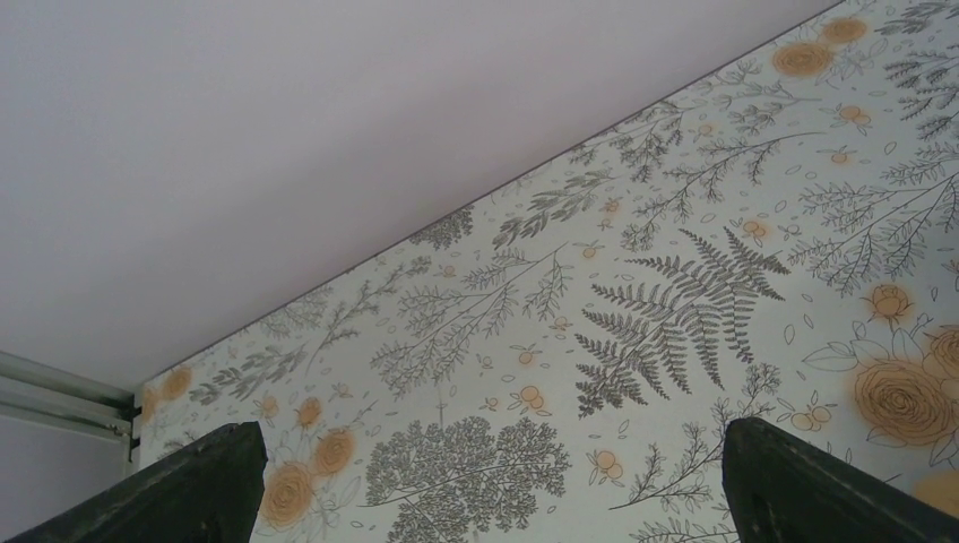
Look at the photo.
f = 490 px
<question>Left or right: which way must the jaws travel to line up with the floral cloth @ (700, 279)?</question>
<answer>right</answer>
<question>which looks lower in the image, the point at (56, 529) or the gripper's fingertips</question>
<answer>the point at (56, 529)</answer>
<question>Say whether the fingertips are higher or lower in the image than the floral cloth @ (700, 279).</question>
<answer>lower</answer>
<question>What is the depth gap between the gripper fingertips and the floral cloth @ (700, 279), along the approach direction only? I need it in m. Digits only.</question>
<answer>0.211</answer>
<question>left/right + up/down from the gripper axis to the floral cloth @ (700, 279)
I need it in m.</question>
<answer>right 0.136 / down 0.066</answer>
